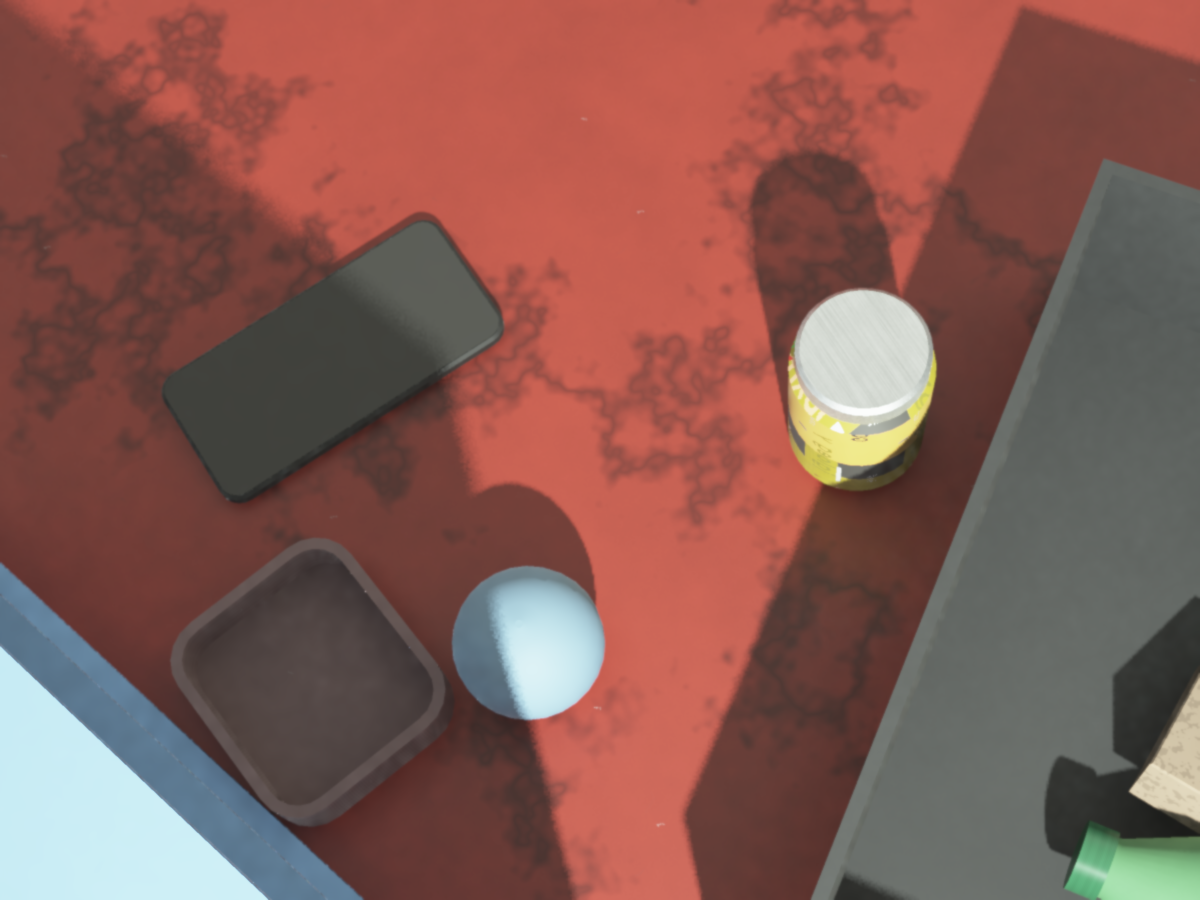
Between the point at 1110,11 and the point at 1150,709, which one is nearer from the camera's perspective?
the point at 1150,709

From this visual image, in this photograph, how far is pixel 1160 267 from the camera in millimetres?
864

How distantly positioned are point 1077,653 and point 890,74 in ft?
0.994

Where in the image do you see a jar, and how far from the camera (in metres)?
(860, 388), 0.808 metres

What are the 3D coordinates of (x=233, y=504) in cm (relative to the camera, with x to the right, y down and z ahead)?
(-17.3, 2.6, 92.4)

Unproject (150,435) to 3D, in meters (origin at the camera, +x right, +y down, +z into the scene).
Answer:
(-0.216, -0.007, 0.939)

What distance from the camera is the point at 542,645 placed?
2.696 feet

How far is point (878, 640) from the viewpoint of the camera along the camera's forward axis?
0.875 meters

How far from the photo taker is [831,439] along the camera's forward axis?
0.836 m

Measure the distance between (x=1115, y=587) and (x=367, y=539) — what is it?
1.120 feet

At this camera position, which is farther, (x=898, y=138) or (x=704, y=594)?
(x=898, y=138)

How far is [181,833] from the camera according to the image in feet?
1.785

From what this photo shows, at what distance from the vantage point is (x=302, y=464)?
922 millimetres

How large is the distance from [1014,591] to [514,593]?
226 millimetres

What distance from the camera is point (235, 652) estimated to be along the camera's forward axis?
896 mm

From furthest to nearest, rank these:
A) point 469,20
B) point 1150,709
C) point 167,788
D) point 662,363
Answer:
point 469,20
point 662,363
point 1150,709
point 167,788

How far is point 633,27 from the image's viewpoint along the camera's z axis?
3.246 feet

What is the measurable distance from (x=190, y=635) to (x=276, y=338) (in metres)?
0.154

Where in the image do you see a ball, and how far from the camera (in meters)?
(528,642), 0.821 meters
